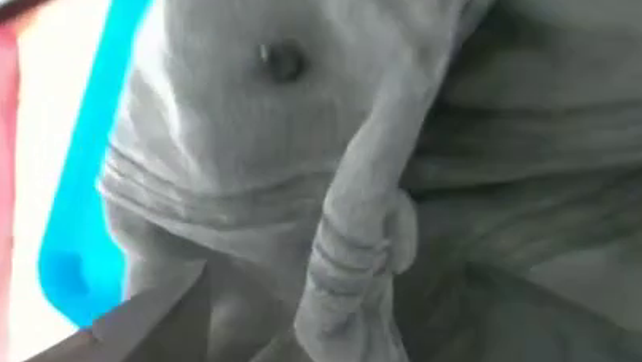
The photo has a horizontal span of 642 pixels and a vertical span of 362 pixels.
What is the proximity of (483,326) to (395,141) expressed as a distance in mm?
40

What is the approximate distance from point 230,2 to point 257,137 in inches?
0.99

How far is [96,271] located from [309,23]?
168mm

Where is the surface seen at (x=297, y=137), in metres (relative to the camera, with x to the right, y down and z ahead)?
(-0.005, -0.008, 0.100)

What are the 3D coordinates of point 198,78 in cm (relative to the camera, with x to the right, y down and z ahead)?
(-2.3, -1.9, 9.6)

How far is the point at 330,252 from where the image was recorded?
8.9cm

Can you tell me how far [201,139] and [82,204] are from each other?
142 mm

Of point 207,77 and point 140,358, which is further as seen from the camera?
point 207,77

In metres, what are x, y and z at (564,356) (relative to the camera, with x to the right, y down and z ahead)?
(0.035, 0.025, 0.075)

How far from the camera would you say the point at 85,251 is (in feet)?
0.716

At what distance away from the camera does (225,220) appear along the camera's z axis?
0.107 metres

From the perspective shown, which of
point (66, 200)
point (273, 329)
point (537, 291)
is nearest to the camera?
point (537, 291)

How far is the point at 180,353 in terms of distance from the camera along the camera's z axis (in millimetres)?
82

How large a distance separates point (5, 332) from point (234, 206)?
304 millimetres

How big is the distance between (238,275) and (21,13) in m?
0.336

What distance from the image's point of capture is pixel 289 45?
0.308 feet

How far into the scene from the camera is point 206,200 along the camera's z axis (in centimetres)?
10.6

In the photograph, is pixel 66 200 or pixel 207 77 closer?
pixel 207 77

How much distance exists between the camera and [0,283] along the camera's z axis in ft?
1.061

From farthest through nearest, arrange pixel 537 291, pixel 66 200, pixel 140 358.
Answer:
1. pixel 66 200
2. pixel 537 291
3. pixel 140 358

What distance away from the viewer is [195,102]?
98 mm

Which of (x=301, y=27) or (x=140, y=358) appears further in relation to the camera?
(x=301, y=27)

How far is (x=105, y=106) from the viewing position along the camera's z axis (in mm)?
213
